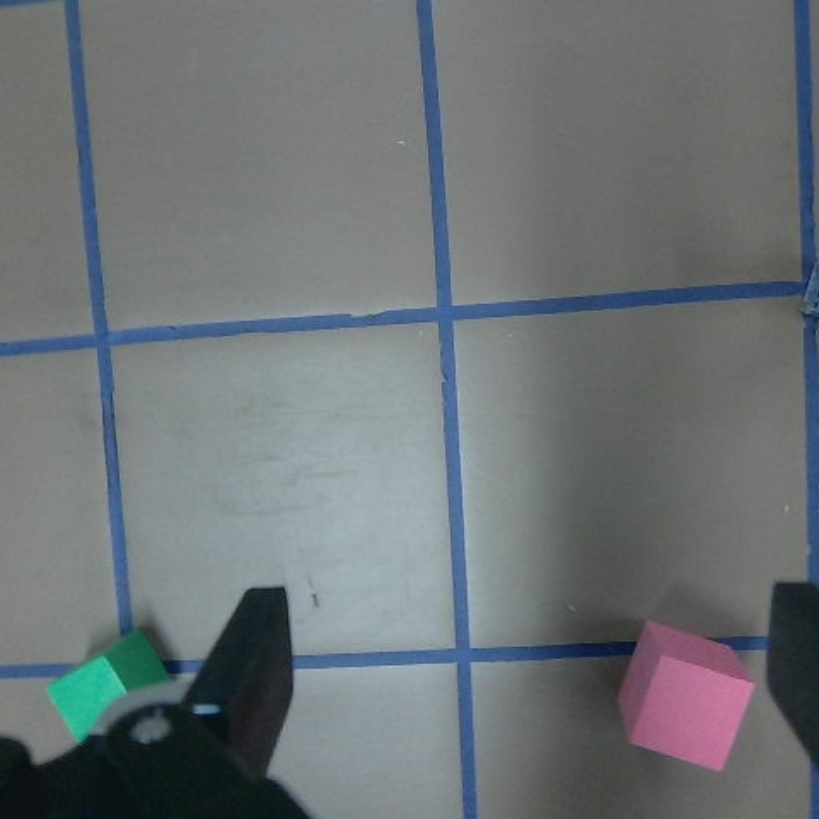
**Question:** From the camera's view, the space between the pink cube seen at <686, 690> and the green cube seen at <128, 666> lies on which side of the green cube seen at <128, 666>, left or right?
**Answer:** right

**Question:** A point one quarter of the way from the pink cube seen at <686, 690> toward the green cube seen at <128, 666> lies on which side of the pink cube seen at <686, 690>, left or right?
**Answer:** left

